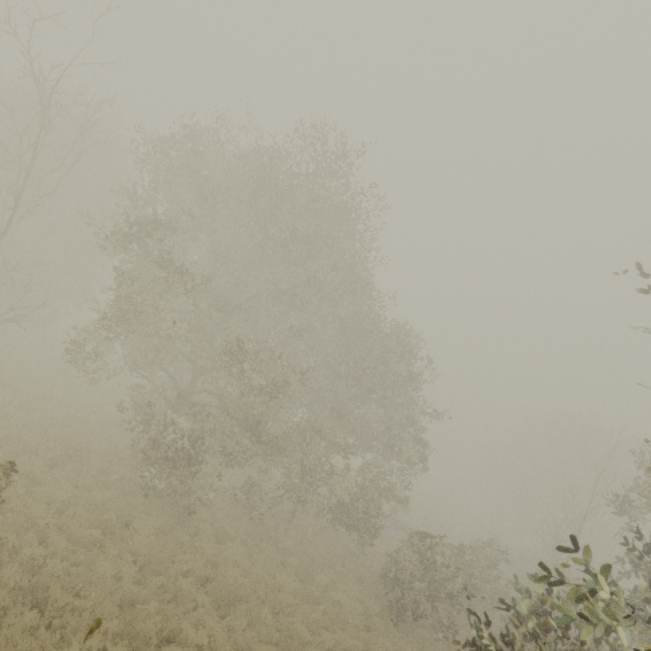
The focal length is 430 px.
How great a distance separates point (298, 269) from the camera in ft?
54.7

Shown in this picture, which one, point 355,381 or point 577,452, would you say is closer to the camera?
point 355,381

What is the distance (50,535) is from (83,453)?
5.60 meters

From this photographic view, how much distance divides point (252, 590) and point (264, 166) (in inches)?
552

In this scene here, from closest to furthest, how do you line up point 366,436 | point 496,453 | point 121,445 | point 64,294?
point 121,445
point 366,436
point 64,294
point 496,453

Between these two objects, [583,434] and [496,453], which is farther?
[496,453]

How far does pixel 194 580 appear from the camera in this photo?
39.0 ft

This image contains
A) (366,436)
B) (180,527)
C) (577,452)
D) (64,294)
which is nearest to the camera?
(180,527)

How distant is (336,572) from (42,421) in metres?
14.1

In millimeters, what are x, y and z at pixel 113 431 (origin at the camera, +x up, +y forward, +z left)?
(-5256, 20968, 10394)

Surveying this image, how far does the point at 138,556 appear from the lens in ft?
40.8

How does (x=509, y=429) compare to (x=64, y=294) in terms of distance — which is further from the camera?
(x=509, y=429)

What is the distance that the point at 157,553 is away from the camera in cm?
1261

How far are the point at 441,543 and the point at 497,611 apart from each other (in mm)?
9989

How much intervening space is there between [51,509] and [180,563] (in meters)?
4.07

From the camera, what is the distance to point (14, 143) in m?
26.4

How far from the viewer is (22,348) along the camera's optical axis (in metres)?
27.3

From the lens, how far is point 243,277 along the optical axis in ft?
68.7

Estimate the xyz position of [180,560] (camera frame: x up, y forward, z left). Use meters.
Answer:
(-7.20, 12.94, 4.43)

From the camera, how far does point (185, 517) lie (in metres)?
15.8

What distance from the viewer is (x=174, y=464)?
577 inches
